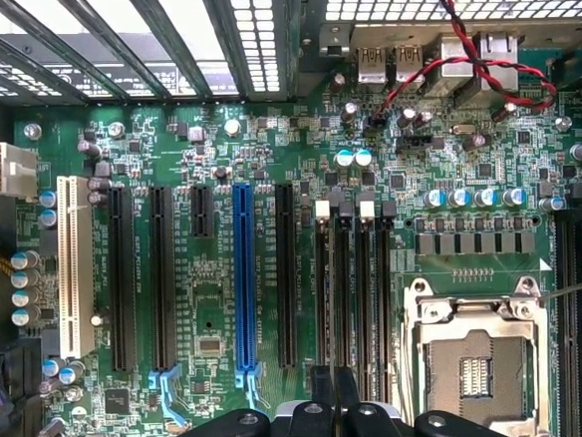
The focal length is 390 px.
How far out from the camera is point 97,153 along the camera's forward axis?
198 mm

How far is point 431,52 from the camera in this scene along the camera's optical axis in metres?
0.19

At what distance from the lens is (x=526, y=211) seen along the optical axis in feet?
0.65

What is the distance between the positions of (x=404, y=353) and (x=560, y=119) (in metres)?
0.14

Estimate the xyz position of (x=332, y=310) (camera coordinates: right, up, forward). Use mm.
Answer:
(20, -44, 185)

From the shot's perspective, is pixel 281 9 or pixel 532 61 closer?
pixel 281 9

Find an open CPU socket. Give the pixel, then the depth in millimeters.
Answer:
[475,360], 193 millimeters

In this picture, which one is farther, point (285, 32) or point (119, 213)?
point (119, 213)

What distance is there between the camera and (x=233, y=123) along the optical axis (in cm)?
19.9

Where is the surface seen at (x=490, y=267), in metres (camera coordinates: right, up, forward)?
(0.102, -0.025, 0.197)

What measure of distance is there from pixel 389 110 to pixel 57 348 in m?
0.20

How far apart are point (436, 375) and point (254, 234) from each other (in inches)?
4.55

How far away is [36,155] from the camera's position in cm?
19.9

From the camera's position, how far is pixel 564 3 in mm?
153

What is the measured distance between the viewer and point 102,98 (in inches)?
7.62

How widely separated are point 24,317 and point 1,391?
0.123ft

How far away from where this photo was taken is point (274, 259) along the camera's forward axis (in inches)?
7.77
